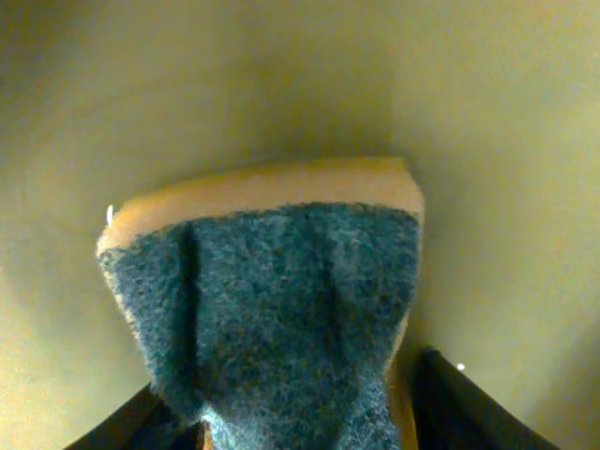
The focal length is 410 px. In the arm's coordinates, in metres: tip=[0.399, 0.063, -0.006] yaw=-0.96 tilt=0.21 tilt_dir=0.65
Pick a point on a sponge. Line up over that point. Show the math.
Sponge: pixel (285, 288)
Where the gripper would land: (308, 369)
Error right in the picture ≈ -0.003 m
Error up in the picture ≈ 0.029 m
Picture right, in the arm's axes = (cos(yaw), sin(yaw)) = (cos(-0.96), sin(-0.96)) = (0.574, -0.819)
Picture up, in the arm's axes = (-sin(yaw), cos(yaw)) = (0.819, 0.574)
Move = error right × picture right + error up × picture up = -0.003 × (0.574, -0.819) + 0.029 × (0.819, 0.574) = (0.022, 0.019) m
Goal = tip + move = (0.399, 0.063) + (0.022, 0.019) = (0.421, 0.082) m
Length of the move = √(0.022² + 0.019²) = 0.029 m
Lined up before moving (within 0.02 m)? 0.029 ≥ 0.02, so no
